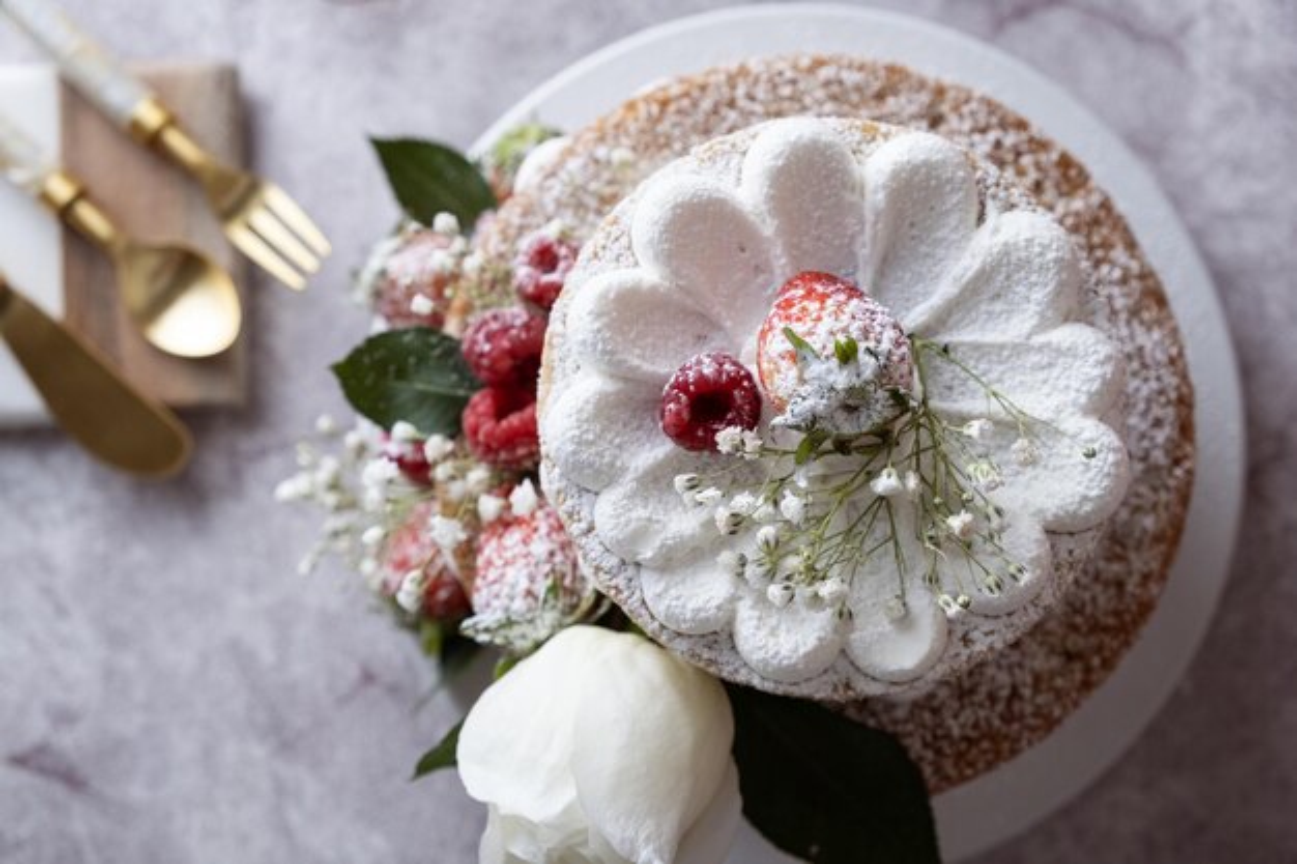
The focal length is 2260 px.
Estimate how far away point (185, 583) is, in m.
0.769
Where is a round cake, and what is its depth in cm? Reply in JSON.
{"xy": [1007, 326], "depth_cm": 55.8}
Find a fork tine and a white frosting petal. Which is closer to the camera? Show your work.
Fork tine: pixel (264, 255), depth ~ 74.7 cm
White frosting petal: pixel (1028, 376), depth ~ 55.6 cm
Depths: 55.6 < 74.7
Closer to the camera: white frosting petal
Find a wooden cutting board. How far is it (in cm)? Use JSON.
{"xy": [156, 220], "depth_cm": 75.6}
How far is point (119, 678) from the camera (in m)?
0.774
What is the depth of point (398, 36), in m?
0.766
